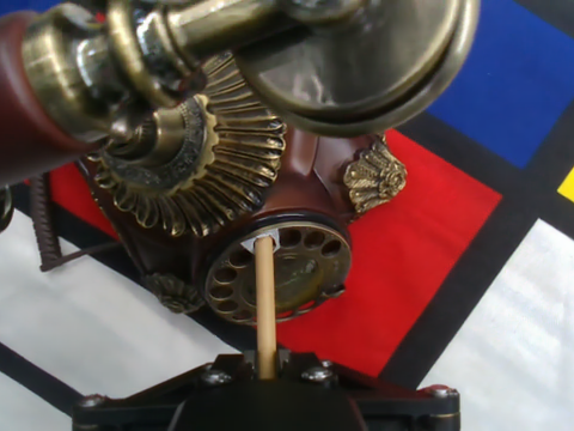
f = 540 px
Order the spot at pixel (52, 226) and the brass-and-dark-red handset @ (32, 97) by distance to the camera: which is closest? The brass-and-dark-red handset @ (32, 97)
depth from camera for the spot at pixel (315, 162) 30.4 cm
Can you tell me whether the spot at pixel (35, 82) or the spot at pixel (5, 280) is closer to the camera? The spot at pixel (35, 82)
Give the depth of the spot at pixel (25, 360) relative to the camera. 40.4 cm
